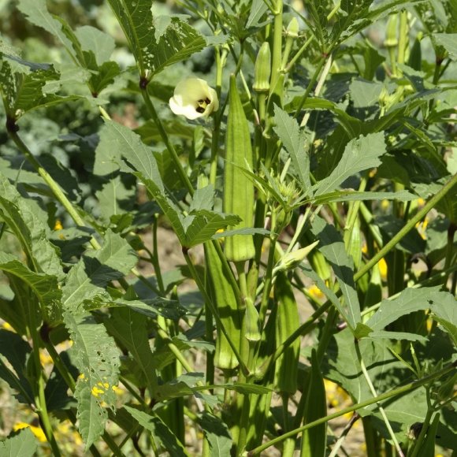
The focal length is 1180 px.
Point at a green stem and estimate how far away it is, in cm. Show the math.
Position in the image: (356, 407)
Endpoints: (247, 453), (455, 366)
Apparent size = sqrt((455 - 247)**2 + (453 - 366)**2) = 225 px
True size ~ 19.4 cm
Distance from the camera = focal length * true size / apparent size = 1180 * 19.4 / 225 = 101.7 cm
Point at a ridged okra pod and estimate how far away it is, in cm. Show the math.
Position in the image: (238, 177)
Endpoints: (233, 75), (241, 261)
Apparent size = sqrt((241 - 233)**2 + (261 - 75)**2) = 186 px
True size ~ 17.3 cm
Distance from the camera = focal length * true size / apparent size = 1180 * 17.3 / 186 = 109.8 cm
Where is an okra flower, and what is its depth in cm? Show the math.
Position in the image: (194, 98)
Endpoints: (170, 98), (218, 100)
Apparent size = sqrt((218 - 170)**2 + (100 - 98)**2) = 48 px
True size ~ 4.5 cm
Distance from the camera = focal length * true size / apparent size = 1180 * 4.5 / 48 = 110.6 cm
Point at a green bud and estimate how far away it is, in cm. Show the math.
Position in the image: (262, 69)
Endpoints: (260, 91), (265, 41)
Apparent size = sqrt((265 - 260)**2 + (91 - 41)**2) = 50 px
True size ~ 4.6 cm
Distance from the camera = focal length * true size / apparent size = 1180 * 4.6 / 50 = 108.6 cm
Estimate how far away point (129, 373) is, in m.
1.17
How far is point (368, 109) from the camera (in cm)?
124.7
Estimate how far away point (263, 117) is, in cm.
109.6
